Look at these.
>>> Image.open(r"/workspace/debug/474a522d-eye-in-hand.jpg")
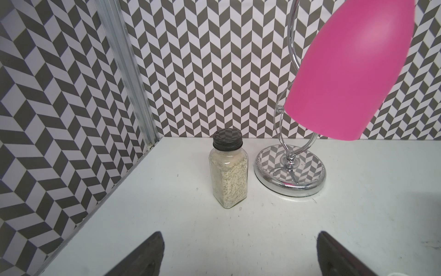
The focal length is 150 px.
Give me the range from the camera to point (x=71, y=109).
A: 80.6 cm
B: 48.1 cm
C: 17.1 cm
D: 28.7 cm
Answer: D
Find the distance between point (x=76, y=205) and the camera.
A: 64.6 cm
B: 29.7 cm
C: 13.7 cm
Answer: B
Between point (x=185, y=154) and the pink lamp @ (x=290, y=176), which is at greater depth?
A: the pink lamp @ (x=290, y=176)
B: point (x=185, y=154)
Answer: B
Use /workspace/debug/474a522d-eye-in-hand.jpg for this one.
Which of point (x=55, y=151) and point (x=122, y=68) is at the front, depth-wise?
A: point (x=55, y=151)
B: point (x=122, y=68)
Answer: A
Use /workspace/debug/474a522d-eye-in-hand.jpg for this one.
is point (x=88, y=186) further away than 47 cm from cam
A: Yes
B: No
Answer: B
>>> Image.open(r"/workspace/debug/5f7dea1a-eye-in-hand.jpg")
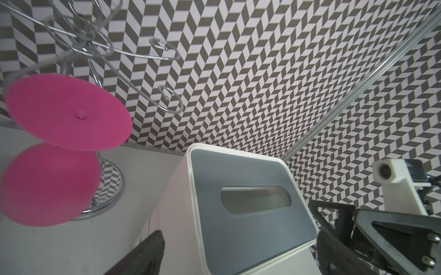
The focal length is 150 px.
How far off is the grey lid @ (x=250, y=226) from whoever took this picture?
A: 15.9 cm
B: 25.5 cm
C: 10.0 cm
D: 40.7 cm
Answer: A
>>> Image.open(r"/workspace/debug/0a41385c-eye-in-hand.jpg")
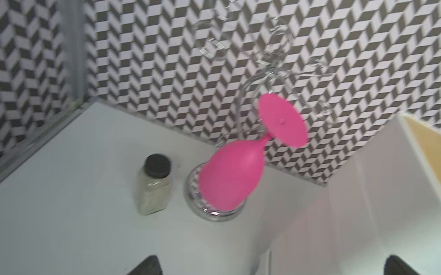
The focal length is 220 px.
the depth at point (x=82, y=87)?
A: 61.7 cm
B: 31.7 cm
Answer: A
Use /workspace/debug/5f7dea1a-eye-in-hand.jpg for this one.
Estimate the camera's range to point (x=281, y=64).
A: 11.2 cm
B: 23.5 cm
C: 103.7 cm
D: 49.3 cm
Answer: D
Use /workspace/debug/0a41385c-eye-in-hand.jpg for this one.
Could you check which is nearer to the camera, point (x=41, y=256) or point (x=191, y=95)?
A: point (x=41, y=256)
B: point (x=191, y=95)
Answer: A
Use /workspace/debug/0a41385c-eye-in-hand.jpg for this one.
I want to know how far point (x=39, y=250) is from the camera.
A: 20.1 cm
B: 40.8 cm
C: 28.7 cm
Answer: B
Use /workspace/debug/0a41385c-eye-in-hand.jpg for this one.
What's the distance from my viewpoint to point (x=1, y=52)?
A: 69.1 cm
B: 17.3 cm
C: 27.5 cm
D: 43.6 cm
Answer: D
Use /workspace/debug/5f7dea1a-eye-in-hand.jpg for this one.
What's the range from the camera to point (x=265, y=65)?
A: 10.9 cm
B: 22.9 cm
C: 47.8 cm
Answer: C
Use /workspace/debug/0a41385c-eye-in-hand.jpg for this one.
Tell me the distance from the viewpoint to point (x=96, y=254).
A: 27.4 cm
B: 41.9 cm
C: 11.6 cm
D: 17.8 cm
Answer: B
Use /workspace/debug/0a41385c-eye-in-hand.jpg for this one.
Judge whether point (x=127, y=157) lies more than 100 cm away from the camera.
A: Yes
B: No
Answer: B
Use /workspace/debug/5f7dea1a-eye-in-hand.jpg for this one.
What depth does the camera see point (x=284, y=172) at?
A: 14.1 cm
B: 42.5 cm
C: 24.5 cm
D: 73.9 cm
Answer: C
